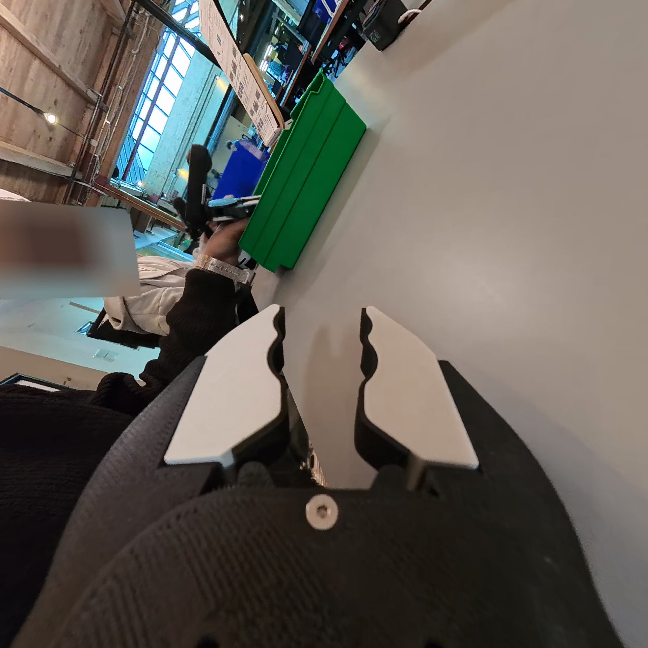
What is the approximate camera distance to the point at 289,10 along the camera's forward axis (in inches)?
170.26

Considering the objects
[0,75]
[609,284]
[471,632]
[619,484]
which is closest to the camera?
[471,632]

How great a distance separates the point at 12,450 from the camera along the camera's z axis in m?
0.246

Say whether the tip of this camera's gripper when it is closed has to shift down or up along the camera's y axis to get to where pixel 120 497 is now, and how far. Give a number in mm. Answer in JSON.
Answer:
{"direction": "down", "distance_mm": 42}

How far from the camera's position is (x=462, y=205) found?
200 mm

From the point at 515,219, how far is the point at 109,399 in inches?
17.21

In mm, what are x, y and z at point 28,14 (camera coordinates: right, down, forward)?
(-3243, -3402, 2987)

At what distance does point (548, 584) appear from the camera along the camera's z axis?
0.148ft

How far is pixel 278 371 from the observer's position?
106 millimetres

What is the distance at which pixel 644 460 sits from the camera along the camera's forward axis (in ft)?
0.287

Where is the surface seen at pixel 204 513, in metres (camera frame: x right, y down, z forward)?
(-0.022, 0.035, 0.050)

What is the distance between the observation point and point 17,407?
279 millimetres

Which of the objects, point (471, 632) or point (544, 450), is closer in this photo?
point (471, 632)

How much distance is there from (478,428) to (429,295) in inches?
5.34

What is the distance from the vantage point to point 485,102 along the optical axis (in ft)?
0.729

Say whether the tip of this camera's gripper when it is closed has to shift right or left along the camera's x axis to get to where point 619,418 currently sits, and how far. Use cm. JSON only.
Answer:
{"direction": "right", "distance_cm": 10.4}

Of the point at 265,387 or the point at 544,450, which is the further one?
the point at 544,450

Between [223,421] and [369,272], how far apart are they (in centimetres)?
22.6

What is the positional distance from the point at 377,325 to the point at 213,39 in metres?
1.473

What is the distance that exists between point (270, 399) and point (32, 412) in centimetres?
35.4

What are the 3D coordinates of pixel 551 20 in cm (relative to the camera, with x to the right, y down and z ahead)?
(16.4, -21.8, 19.6)

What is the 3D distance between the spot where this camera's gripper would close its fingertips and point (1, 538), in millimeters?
288

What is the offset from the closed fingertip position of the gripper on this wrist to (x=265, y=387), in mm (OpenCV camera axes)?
(-17, 26, -64)

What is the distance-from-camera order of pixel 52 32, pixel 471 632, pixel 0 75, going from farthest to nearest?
1. pixel 52 32
2. pixel 0 75
3. pixel 471 632

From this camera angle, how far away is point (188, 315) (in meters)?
0.435

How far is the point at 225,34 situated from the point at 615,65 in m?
1.237

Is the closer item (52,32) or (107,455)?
(107,455)
